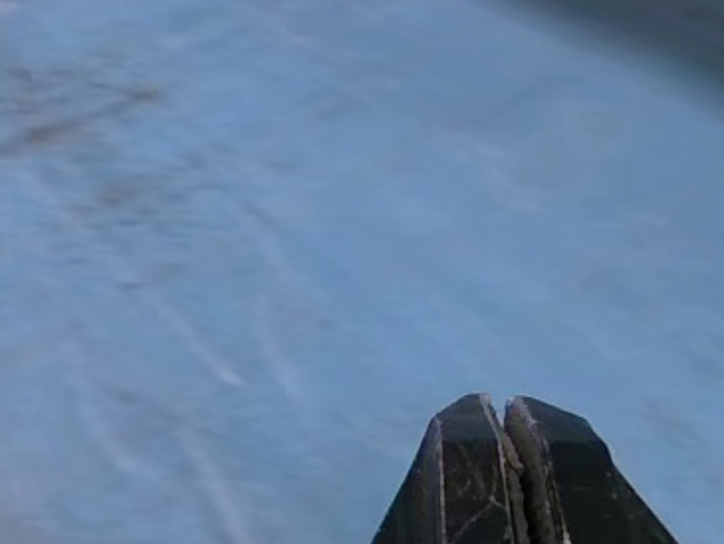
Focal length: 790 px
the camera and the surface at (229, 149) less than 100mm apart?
nope
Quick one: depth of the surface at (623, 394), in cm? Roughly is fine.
20cm or so.
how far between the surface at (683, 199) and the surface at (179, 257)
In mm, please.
They're about 164mm apart.
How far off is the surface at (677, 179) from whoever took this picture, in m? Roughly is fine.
The depth is 0.27m.
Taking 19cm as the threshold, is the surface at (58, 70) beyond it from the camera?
yep
